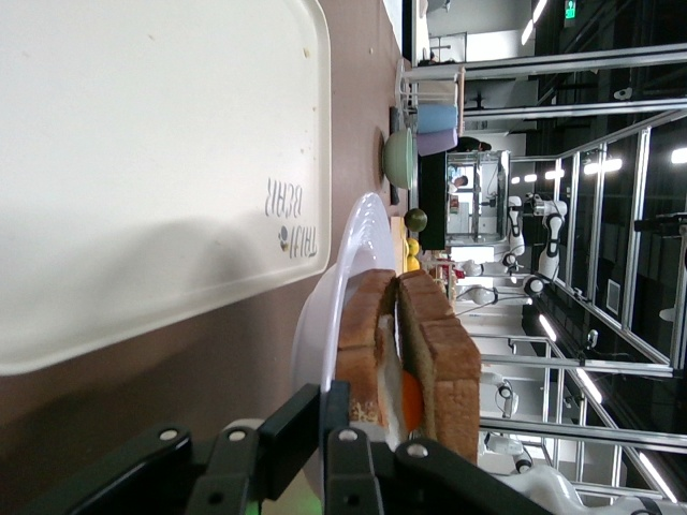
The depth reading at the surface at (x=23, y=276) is 0.137 metres.
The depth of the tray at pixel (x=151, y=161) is 0.197 metres.
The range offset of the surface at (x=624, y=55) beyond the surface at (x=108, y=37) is 0.983 metres.
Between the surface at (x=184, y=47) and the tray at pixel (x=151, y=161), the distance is 0.070 metres.
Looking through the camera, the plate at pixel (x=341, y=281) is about 0.176 metres away.
